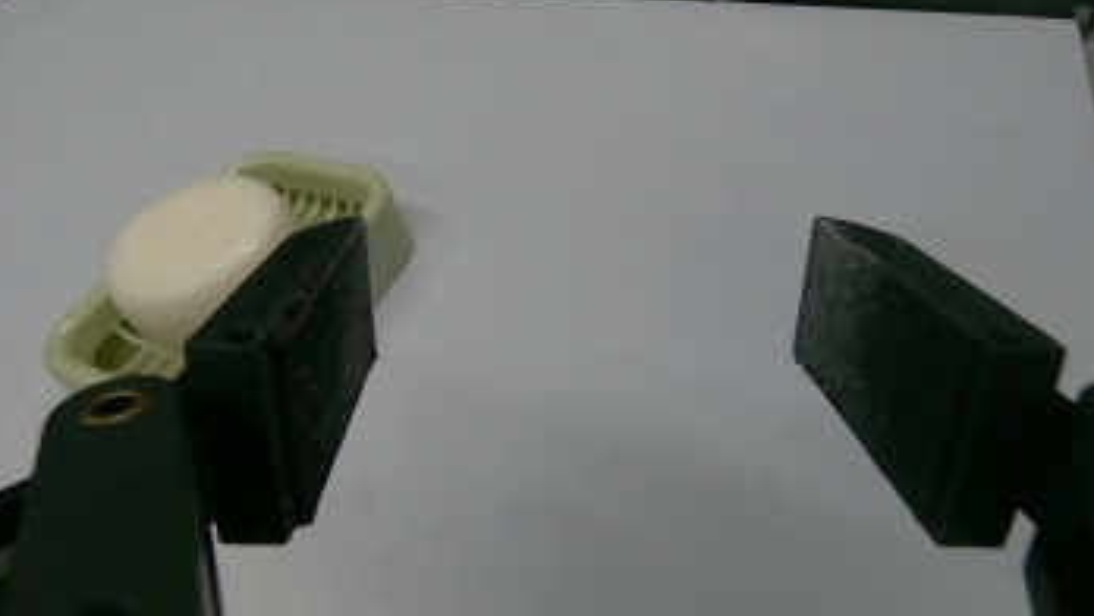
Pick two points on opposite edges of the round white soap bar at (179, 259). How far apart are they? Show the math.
Real span: about 6.2 cm
Edges: (125, 319), (253, 180)
Apparent span = sqrt((253 - 125)^2 + (319 - 180)^2) = 189 px
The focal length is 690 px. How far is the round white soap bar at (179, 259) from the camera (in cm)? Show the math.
Depth = focal length * real span / apparent span = 690 * 6.2 / 189 = 22.6 cm
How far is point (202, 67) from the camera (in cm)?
42.8
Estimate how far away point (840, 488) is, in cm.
19.4
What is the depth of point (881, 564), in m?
0.179
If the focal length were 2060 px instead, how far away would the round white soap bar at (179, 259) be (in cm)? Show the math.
Depth = focal length * real span / apparent span = 2060 * 6.2 / 189 = 67.6 cm
